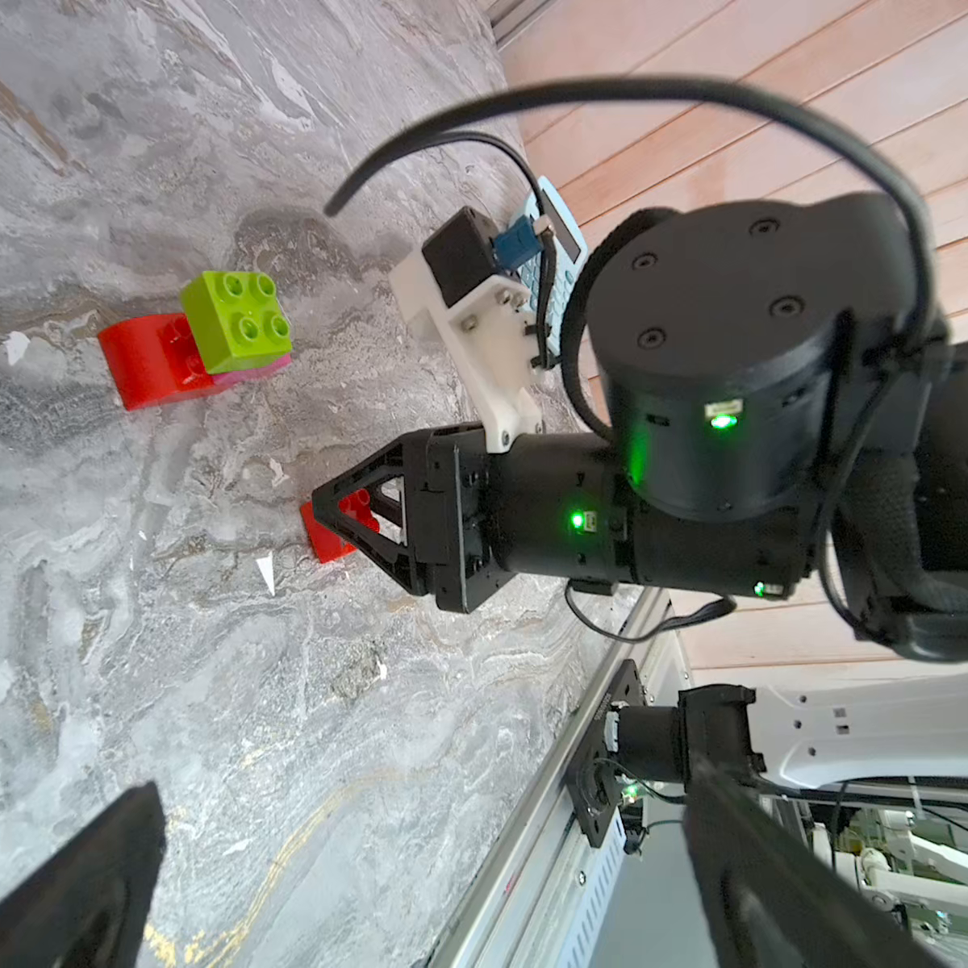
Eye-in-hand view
How wide should I open the fingers to get around the lime brick at (x=239, y=323)?
(A) 0.036 metres (B) 0.069 metres (C) 0.133 metres
A
Where along the depth axis is the red brick at (x=148, y=369), counting from the camera?
(A) 0.222 metres (B) 0.411 metres (C) 0.120 metres (D) 0.065 metres
A
Give the depth of the lime brick at (x=239, y=323) relative to the camera.
(A) 0.024 metres (B) 0.206 metres (C) 0.049 metres (D) 0.100 metres
B
